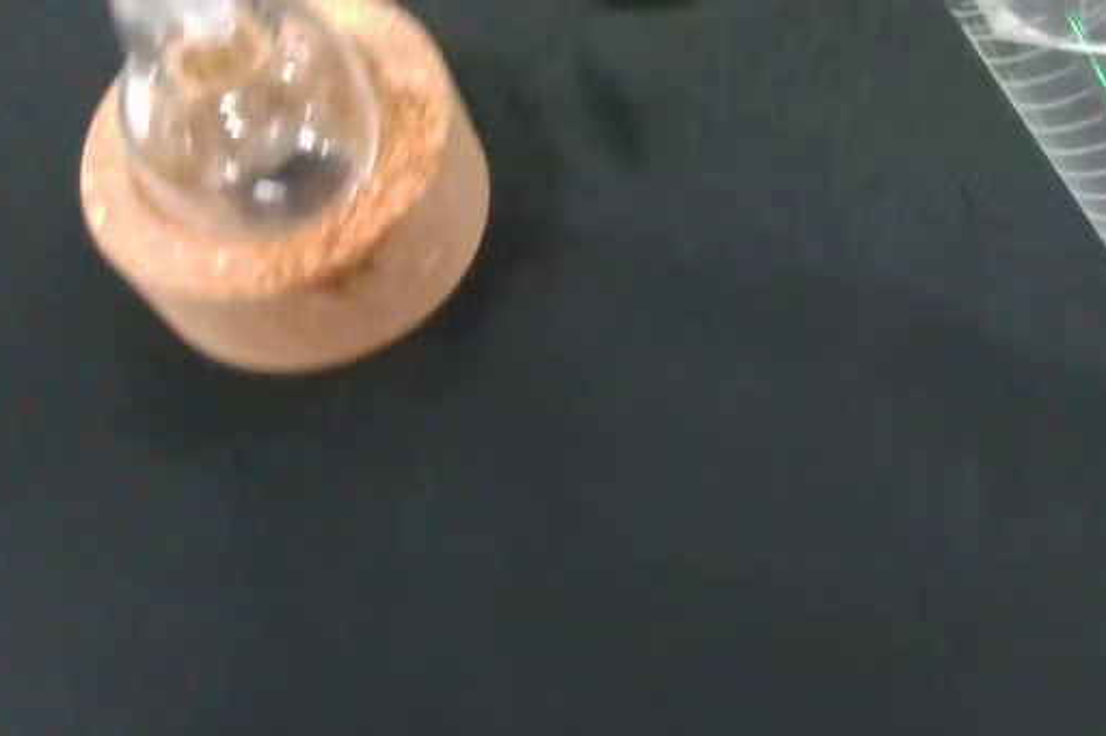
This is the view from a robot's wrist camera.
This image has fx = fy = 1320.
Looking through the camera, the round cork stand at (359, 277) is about 10.2 in away.
